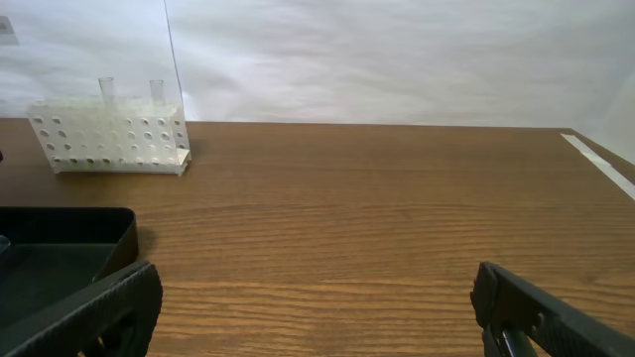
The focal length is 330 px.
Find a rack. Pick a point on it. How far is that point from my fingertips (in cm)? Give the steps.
Where the fingertips would meet: pixel (316, 281), depth ~ 9.9 cm
Rack: pixel (109, 139), depth ~ 42.6 cm
Ahead = object depth - fingertip depth = 42.6 - 9.9 = 32.7 cm
Right of the fingertips ~ -27.2 cm
Down from the fingertips ~ -8.6 cm
Total distance = sqrt(ahead**2 + right**2 + down**2) = sqrt(32.7**2 + (-27.2)**2 + (-8.6)**2) = 43.4 cm
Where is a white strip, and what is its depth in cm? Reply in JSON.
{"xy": [600, 163], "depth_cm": 53.5}
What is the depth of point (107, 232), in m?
0.331
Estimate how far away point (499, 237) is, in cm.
37.1
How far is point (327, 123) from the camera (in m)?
0.630
